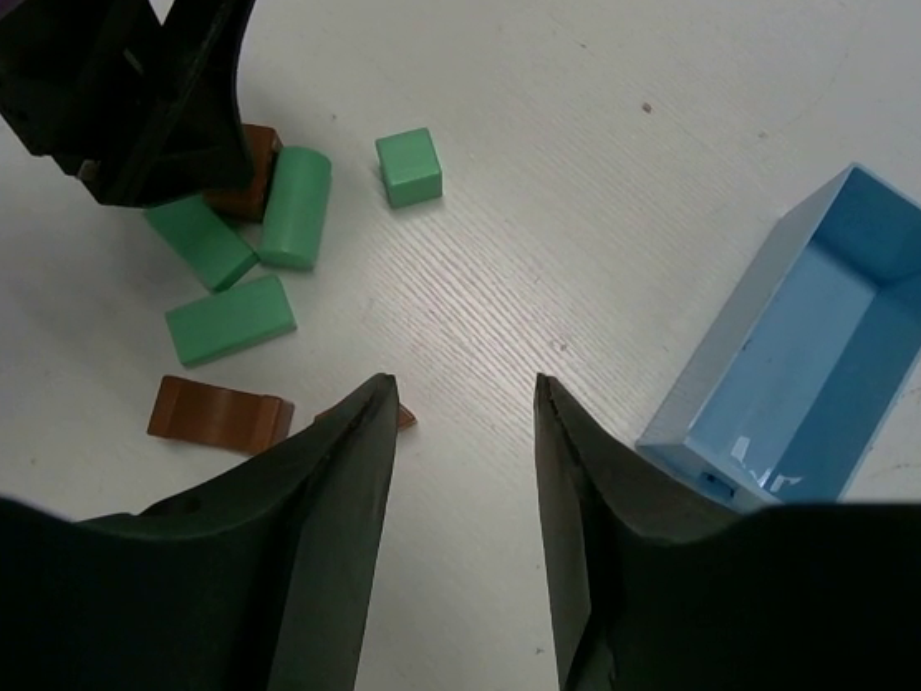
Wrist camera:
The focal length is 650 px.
What displacement of the green bar at <295, 217>, in camera-frame left/right, up/down and forward/back, would make it coincide with the small blue open-topped box at <774, 413>?
(A) left 26.0 cm, down 10.5 cm, forward 2.1 cm (B) right 26.0 cm, up 10.5 cm, forward 2.1 cm (C) right 26.0 cm, down 10.5 cm, forward 2.1 cm (D) left 26.0 cm, up 10.5 cm, forward 2.1 cm
Answer:
(C)
Is the gripper located left or right of the green block at <250, 314> in the camera view?
(A) left (B) right
Answer:
(B)
Will the fingertips stop short of the green block at <250, 314> if the gripper is pushed forward 20 cm?
(A) No (B) Yes
Answer:
(A)
